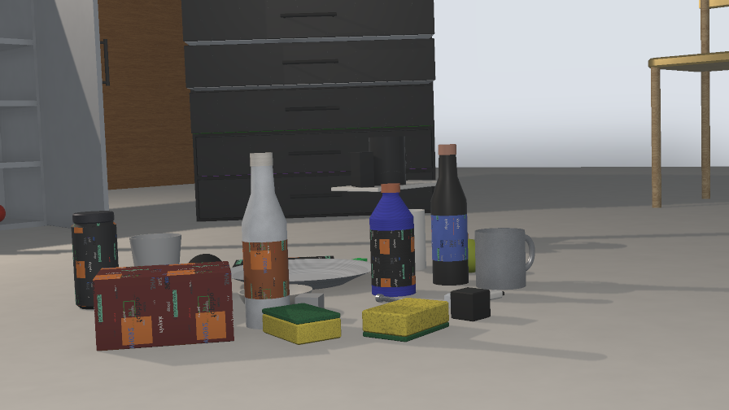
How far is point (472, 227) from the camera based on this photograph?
7.895ft

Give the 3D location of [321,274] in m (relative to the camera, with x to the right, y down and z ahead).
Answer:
(-0.077, 0.125, 1.632)

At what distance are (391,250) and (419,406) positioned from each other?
57.7 centimetres

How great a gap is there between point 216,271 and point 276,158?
5.702 ft

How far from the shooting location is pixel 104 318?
43.19 inches

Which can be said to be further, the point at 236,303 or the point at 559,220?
the point at 559,220

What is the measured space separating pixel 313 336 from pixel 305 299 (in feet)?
0.448

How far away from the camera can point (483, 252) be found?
1440 millimetres

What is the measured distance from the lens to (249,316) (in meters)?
1.202

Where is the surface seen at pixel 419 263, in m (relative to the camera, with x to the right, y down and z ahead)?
(0.101, 0.109, 1.670)

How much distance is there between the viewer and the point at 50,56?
2.775 meters

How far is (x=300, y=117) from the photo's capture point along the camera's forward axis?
274.1cm

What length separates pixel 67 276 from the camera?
1.749 m

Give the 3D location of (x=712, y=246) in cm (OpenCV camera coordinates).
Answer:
(71.6, 8.5, 186.9)

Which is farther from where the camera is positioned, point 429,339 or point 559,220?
point 559,220

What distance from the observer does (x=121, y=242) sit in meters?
2.336

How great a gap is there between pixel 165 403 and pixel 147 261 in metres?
0.557

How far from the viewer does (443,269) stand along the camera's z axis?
4.892 ft

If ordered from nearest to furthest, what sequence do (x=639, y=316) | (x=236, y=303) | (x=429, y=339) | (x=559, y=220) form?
1. (x=429, y=339)
2. (x=639, y=316)
3. (x=236, y=303)
4. (x=559, y=220)

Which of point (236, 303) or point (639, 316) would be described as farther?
point (236, 303)

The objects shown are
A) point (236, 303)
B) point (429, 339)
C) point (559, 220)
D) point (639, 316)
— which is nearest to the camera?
point (429, 339)

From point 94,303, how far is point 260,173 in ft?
0.875

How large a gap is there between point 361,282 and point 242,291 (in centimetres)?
29.0
